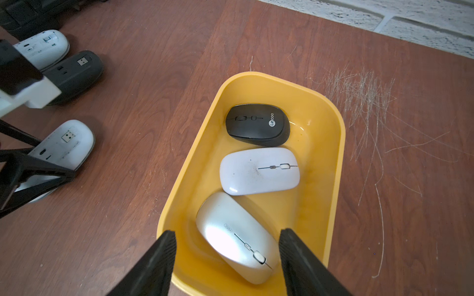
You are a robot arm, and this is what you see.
Between the upside-down black mouse seen at 74,74 and the silver mouse seen at 236,236, the lens is nearest to the silver mouse.
Between the white mouse seen at 259,170 and the silver mouse seen at 236,236, the distance is 8.1 centimetres.
The white mouse seen at 259,170 lies at roughly 22.3 centimetres from the camera.
The length of the white mouse seen at 259,170 is about 10.9 centimetres.
